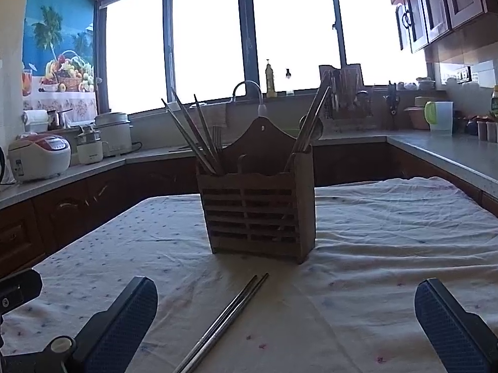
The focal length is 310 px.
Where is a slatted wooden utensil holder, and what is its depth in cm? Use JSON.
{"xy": [259, 210], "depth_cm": 39.4}
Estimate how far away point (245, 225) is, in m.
0.408
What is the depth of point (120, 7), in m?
2.108
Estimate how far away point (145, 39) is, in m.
2.164
